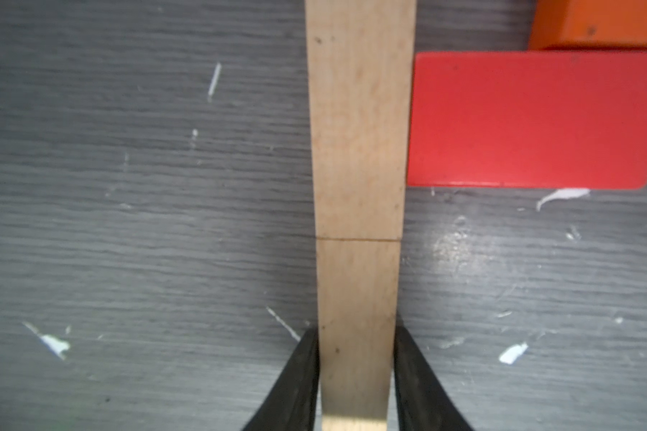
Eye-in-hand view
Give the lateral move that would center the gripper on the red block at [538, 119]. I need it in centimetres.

From here, 4.1cm to the right.

